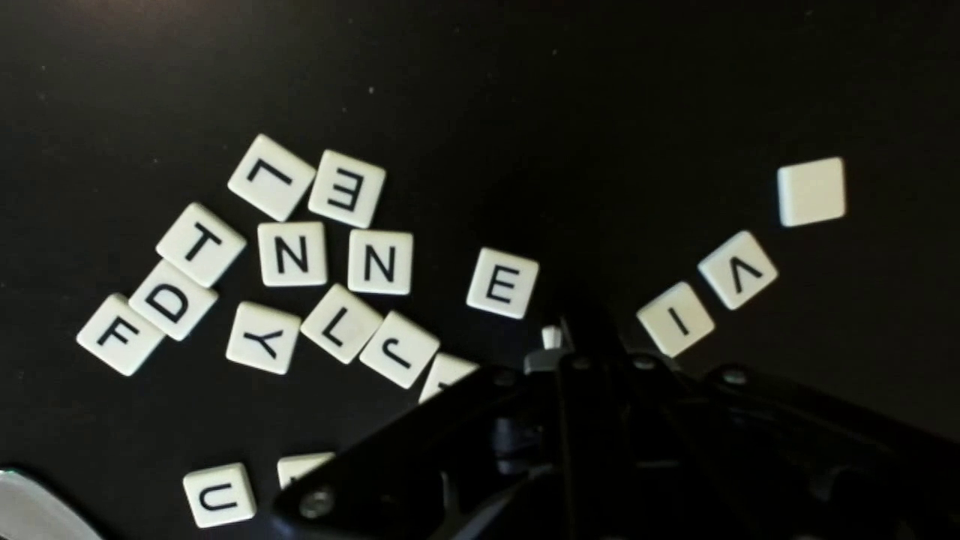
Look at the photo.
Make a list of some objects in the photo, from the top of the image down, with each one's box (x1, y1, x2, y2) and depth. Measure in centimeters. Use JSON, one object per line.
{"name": "blank white tile", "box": [227, 134, 316, 221], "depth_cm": 16.0}
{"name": "blank white tile", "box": [308, 149, 386, 229], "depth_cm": 16.2}
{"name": "blank white tile", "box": [778, 158, 846, 226], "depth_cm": 17.1}
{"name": "blank white tile", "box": [156, 202, 247, 287], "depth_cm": 16.2}
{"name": "blank white tile", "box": [258, 221, 328, 286], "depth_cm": 16.5}
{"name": "blank white tile", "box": [347, 230, 413, 295], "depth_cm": 16.7}
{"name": "blank white tile", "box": [698, 231, 778, 310], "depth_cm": 17.4}
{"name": "blank white tile", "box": [466, 248, 539, 320], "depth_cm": 17.0}
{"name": "blank white tile", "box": [129, 260, 218, 341], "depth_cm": 16.5}
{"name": "blank white tile", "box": [637, 282, 715, 358], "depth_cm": 17.6}
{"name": "blank white tile", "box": [300, 284, 383, 364], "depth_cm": 17.0}
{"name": "blank white tile", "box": [76, 294, 164, 376], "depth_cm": 16.6}
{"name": "blank white tile", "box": [226, 302, 302, 375], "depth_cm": 16.9}
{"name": "blank white tile", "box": [359, 311, 440, 388], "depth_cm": 17.2}
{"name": "blank white tile", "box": [183, 463, 256, 529], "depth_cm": 17.7}

